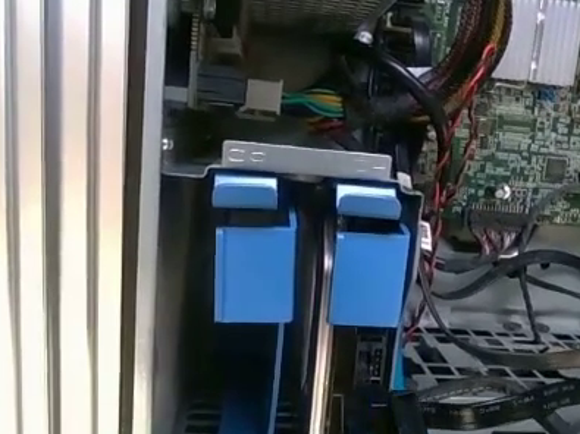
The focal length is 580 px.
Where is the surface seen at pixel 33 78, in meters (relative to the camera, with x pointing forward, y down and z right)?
(0.290, -0.067, -0.123)

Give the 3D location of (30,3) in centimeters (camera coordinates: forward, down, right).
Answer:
(28.6, -10.1, -12.2)

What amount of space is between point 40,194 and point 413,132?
7.29 inches

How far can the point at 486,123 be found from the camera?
0.287 metres

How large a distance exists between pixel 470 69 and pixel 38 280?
231mm

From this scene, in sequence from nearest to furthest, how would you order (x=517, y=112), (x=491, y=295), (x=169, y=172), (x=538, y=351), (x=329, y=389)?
1. (x=169, y=172)
2. (x=329, y=389)
3. (x=538, y=351)
4. (x=517, y=112)
5. (x=491, y=295)

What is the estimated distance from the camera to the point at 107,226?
0.991ft

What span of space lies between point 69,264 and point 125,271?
0.028 m

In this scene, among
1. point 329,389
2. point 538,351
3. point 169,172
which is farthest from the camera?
point 538,351

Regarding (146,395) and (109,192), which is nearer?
(146,395)

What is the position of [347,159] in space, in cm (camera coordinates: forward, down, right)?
(15.2, -1.5, 1.5)

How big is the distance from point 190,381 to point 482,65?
6.93 inches

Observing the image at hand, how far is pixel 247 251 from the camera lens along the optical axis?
0.153 m

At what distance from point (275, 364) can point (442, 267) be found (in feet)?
0.422

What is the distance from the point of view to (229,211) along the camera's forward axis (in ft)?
0.502

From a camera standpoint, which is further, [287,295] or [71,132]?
[71,132]

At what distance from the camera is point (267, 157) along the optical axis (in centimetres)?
15.0

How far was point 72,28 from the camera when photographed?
28.9 cm

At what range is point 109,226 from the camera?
302 millimetres

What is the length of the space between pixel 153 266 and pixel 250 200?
0.094ft

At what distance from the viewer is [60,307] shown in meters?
0.305

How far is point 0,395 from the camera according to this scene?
1.012ft

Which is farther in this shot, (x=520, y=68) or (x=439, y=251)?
(x=439, y=251)
